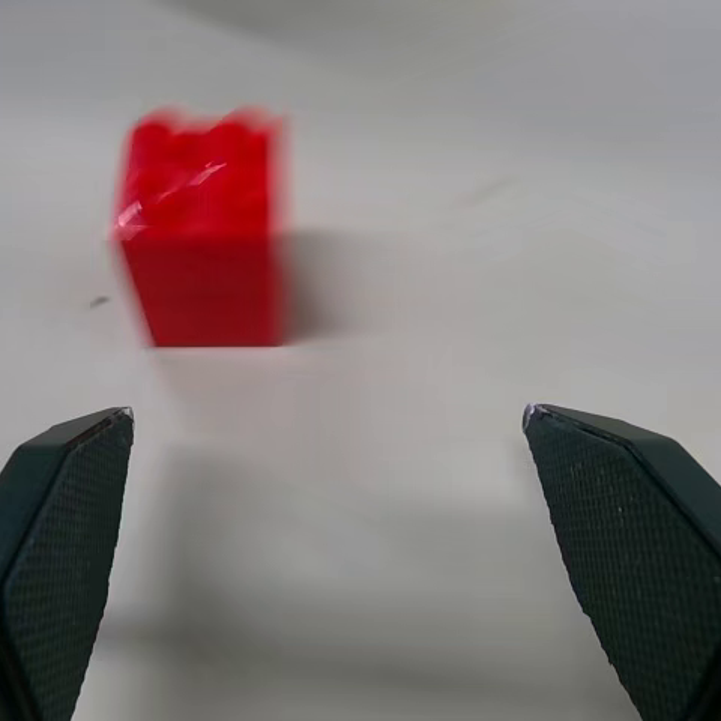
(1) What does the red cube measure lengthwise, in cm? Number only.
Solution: 4.3
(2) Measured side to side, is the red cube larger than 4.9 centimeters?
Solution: no
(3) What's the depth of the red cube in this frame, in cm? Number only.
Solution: 9.8
